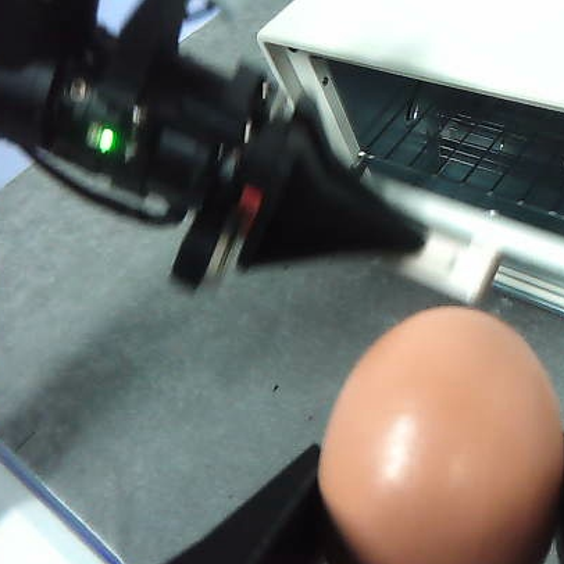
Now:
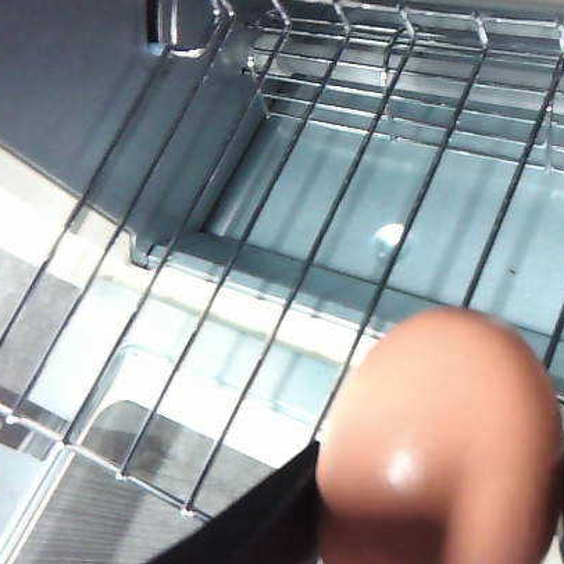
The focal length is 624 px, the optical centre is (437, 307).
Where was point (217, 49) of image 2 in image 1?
[432, 123]
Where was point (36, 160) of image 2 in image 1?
[366, 150]
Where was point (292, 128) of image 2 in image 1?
[450, 165]
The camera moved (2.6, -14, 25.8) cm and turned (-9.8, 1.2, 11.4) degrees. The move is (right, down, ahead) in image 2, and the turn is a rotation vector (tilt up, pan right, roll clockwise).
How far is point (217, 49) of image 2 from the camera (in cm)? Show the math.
Match in image 1: (432, 123)
Lens distortion: small
Corrected for the turn = (432, 123) rotated by (9.8, -1.2, -11.4) degrees = (368, 6)
Disparity in x = 368 − 217 = 151 px
Pixels from centre = 368 − 437 = -69 px
Depth = (focal length × move right − pixels from centre × move ahead) ÷ disparity = (624 × 2.6 − (-69) × 25.8) ÷ 151 = (1622.4 − (-1780.2)) ÷ 151 = 3402.6 ÷ 151 = 22.5 cm
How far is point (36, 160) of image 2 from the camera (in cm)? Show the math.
Match in image 1: (366, 150)
Lens distortion: small
Corrected for the turn = (366, 150) rotated by (9.8, -1.2, -11.4) degrees = (306, 50)
Disparity in x = 306 − 36 = 270 px
Pixels from centre = 306 − 437 = -131 px
Depth = (focal length × move right − pixels from centre × move ahead) ÷ disparity = (624 × 2.6 − (-131) × 25.8) ÷ 270 = (1622.4 − (-3379.8)) ÷ 270 = 5002.2 ÷ 270 = 18.5 cm
